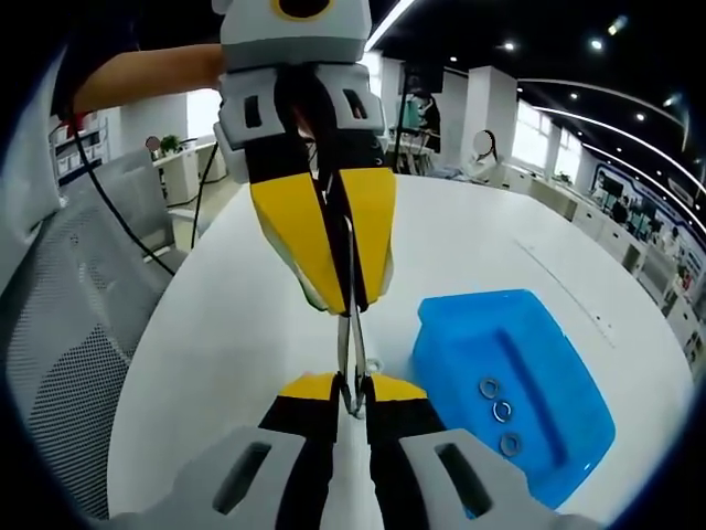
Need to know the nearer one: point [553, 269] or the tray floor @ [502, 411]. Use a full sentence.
Checking point [553, 269] against the tray floor @ [502, 411], the one with less depth is the tray floor @ [502, 411].
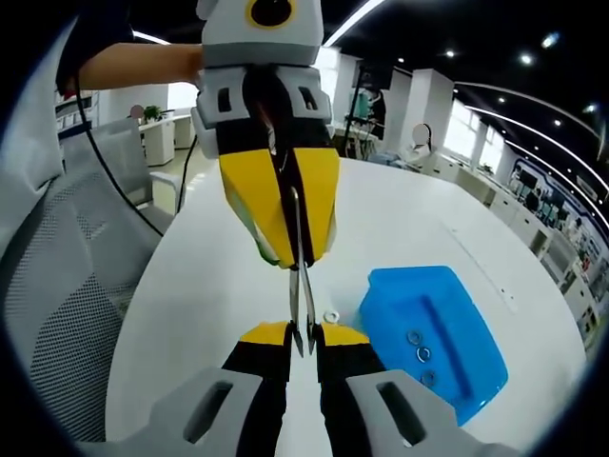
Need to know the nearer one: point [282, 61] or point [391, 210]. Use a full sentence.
Checking point [282, 61] against point [391, 210], the one with less depth is point [282, 61].
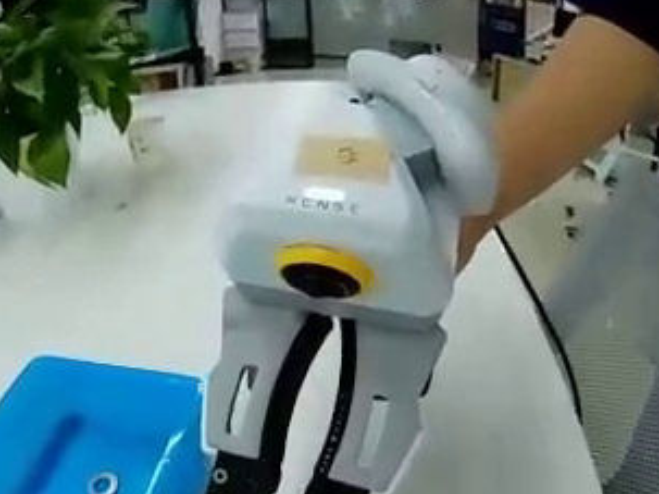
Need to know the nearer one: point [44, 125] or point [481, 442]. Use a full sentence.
Checking point [44, 125] against point [481, 442], the one with less depth is point [481, 442].
